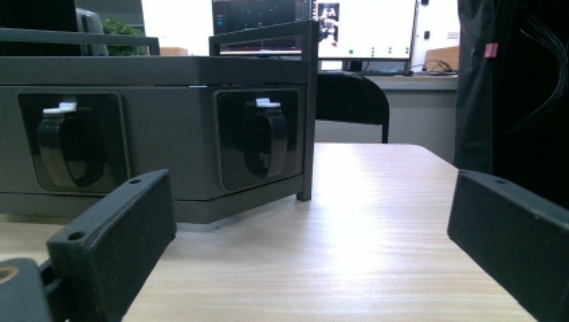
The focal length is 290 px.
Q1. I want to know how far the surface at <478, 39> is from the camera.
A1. approx. 1.179 m

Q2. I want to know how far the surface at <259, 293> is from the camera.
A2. approx. 0.166 m

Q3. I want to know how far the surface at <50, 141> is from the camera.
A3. approx. 0.190 m

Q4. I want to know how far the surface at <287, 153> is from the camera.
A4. approx. 0.255 m

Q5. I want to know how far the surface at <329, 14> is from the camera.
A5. approx. 1.714 m

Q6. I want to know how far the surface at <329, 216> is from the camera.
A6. approx. 0.263 m

